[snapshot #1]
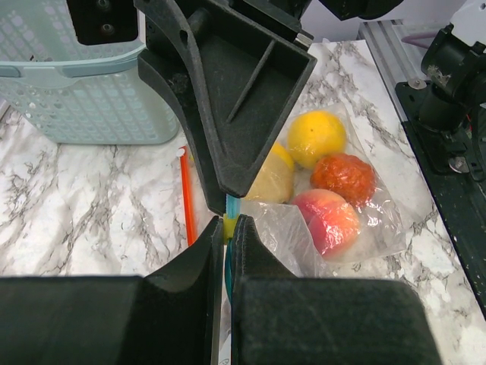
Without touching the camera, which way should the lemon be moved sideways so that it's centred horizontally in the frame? Left
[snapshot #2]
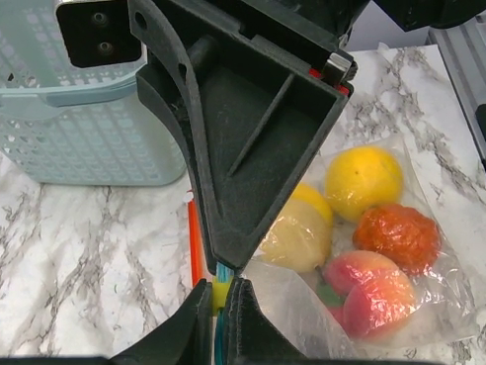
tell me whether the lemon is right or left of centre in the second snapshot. Right
